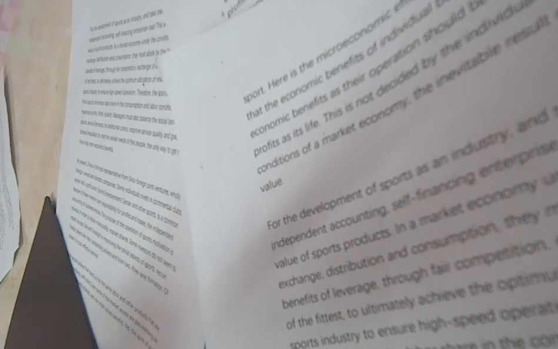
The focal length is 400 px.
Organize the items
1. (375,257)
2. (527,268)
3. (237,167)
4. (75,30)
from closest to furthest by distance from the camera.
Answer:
(527,268), (375,257), (237,167), (75,30)

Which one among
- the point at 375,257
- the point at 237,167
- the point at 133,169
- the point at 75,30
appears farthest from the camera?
the point at 75,30

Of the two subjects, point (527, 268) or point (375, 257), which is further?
point (375, 257)

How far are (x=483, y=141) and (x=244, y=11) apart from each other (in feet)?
0.357

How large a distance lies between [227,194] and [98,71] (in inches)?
6.31

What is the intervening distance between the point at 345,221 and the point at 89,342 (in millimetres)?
206

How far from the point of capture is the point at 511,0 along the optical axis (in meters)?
0.100

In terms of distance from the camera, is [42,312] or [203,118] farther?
[42,312]

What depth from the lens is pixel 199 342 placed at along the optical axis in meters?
0.164

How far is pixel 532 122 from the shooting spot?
0.092 m

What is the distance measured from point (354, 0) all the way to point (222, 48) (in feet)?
0.214

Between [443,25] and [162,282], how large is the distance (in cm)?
15.5

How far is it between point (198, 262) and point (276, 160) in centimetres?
5.9

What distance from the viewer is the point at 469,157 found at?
10.0cm

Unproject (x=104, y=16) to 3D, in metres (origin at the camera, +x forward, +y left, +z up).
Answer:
(0.273, 0.113, 0.093)

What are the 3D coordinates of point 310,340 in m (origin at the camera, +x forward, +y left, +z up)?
(0.124, -0.010, -0.051)

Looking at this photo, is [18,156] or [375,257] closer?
[375,257]

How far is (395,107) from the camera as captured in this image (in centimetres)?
11.7

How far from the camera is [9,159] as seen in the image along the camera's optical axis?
42.1 centimetres

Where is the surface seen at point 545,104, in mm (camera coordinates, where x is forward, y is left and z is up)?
(91, -58, 14)

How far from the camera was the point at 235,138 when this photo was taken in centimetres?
16.5

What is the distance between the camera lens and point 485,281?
0.092 meters

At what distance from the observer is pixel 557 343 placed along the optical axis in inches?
3.16
